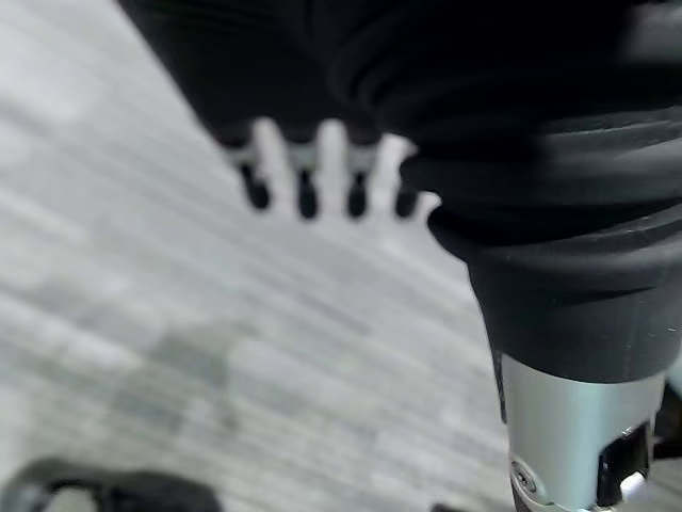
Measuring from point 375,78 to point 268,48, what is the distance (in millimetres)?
30

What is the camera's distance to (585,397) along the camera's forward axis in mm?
91

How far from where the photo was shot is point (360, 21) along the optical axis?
0.065m

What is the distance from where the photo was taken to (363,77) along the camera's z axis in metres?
0.075

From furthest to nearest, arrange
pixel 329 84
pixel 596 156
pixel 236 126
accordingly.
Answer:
pixel 236 126, pixel 329 84, pixel 596 156

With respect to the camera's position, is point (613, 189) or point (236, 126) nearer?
point (613, 189)

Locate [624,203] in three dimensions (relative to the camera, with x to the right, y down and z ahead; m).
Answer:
(0.050, -0.013, 0.064)

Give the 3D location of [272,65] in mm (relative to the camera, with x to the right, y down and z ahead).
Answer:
(-20, -54, 92)

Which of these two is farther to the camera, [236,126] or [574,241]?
[236,126]

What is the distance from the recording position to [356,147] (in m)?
0.140

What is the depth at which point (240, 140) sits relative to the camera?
4.97 inches

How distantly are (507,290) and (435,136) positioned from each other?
0.132 feet

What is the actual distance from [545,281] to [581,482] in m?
0.070

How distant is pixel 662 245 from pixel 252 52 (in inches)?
3.88

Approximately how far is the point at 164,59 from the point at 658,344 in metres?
0.150

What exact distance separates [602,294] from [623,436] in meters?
0.049

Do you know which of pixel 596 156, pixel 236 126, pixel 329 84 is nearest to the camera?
pixel 596 156

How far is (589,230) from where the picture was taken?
0.071 meters

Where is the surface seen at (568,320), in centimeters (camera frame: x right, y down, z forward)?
(5.1, 1.0, 8.2)

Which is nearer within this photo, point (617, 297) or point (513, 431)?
point (617, 297)

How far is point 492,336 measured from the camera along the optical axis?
10.3 centimetres

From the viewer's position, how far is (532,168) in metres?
0.064

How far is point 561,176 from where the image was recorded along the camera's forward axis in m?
0.063
